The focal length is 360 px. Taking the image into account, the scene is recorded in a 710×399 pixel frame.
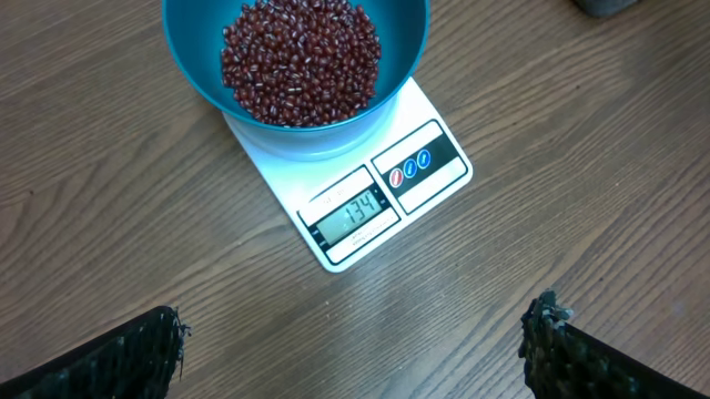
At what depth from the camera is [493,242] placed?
0.315 metres

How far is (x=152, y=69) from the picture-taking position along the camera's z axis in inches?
12.49

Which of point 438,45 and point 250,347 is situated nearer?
point 250,347

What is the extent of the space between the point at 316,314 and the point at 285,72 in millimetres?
191

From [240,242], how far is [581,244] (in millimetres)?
299

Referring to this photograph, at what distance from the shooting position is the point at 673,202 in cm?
33.3

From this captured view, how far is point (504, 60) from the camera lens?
343mm

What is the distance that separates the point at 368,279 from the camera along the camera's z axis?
30.2cm

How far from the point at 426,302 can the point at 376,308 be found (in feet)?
0.140

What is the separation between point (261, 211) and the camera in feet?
0.998

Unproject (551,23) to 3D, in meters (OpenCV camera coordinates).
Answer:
(0.193, -0.175, 0.353)

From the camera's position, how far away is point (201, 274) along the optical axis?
11.52 inches

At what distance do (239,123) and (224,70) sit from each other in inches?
1.60

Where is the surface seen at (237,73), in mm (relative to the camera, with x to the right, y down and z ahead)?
(-89, -95, 268)

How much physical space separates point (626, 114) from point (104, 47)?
488mm

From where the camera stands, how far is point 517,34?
0.348 m

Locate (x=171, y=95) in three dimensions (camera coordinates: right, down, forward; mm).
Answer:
(-163, -92, 315)

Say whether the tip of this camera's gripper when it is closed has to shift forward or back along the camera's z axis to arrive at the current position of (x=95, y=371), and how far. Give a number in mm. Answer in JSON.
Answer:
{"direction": "back", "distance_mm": 29}

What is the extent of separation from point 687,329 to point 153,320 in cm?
41.9

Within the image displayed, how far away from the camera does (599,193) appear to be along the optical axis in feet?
1.079

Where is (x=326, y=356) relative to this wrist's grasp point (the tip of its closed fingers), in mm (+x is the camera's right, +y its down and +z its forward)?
(-23, 92, 195)

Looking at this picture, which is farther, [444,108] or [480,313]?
[444,108]

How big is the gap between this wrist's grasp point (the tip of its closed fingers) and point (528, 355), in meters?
0.048

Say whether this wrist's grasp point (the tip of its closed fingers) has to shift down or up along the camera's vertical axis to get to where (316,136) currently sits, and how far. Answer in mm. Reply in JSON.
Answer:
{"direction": "up", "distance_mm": 81}

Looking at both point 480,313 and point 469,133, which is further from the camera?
point 469,133
